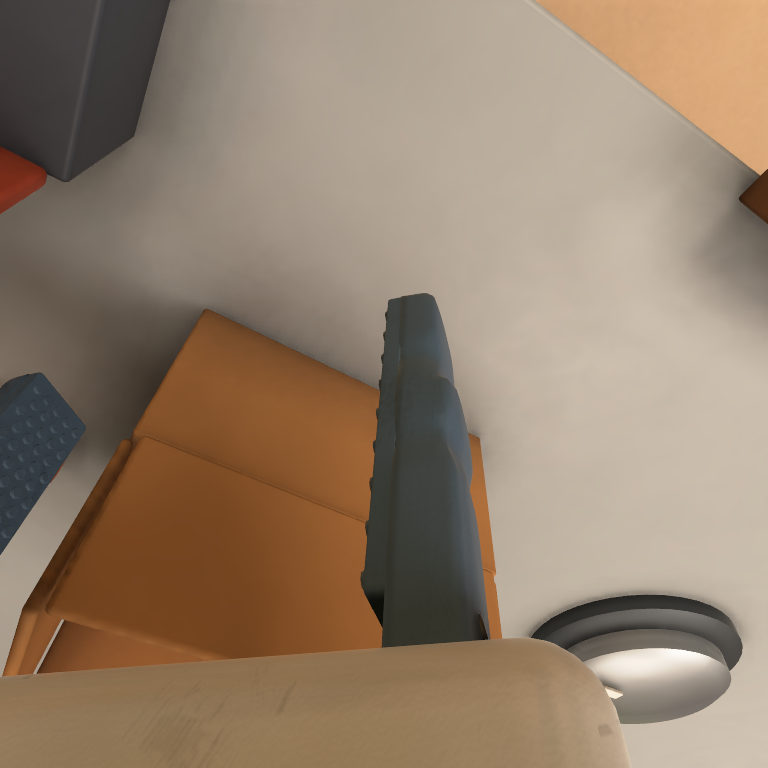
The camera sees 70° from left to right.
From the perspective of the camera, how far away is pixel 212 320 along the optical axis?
240 millimetres

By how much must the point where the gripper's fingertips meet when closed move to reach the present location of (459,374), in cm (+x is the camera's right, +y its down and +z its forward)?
(3.3, 0.7, 12.4)

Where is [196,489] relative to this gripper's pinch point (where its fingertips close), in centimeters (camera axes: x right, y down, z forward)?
(-6.4, 4.6, 4.1)

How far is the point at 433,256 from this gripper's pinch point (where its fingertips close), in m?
0.10

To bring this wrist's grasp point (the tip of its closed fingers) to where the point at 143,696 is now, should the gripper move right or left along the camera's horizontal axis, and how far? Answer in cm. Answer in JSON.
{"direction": "left", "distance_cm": 2.8}

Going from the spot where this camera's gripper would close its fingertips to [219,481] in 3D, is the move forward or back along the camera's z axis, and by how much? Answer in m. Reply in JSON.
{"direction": "forward", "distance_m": 0.047}

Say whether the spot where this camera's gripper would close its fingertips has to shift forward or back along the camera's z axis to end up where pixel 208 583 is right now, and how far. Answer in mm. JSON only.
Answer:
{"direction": "forward", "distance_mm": 22}

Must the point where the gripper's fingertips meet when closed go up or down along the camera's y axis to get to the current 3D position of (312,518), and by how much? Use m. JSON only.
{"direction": "down", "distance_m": 0.059}

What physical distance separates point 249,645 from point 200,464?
0.199 feet

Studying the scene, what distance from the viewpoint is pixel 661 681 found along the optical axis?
370 millimetres

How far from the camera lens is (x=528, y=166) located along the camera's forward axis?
19.9 cm

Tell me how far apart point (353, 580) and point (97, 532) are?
80 mm

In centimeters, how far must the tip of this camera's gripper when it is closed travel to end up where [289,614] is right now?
9.1

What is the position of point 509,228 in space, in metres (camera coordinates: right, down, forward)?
(0.049, -0.061, 0.214)

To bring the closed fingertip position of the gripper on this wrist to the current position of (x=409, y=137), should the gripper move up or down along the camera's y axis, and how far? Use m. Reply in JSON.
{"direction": "up", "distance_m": 0.076}

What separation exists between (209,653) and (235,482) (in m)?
0.06

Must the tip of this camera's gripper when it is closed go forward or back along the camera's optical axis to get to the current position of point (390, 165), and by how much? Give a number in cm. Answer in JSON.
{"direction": "forward", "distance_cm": 6.5}

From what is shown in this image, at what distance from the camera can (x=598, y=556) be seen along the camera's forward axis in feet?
1.14

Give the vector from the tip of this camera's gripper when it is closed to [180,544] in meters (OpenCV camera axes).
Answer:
(-0.063, 0.059, 0.026)

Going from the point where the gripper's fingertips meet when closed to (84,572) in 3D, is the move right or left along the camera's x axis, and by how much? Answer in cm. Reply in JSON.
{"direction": "left", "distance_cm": 8.1}
